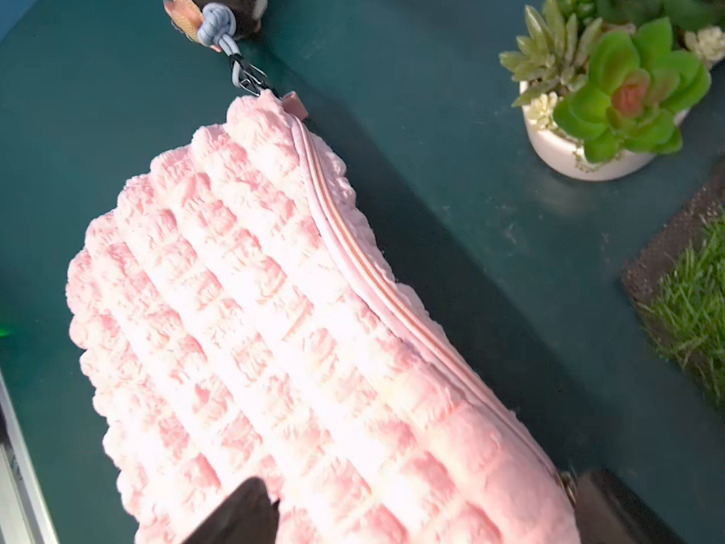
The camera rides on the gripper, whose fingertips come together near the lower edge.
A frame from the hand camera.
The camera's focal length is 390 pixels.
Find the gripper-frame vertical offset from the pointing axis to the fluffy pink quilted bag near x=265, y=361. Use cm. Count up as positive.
-2.3

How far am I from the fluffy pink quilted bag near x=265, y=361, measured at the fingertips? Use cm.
11.1

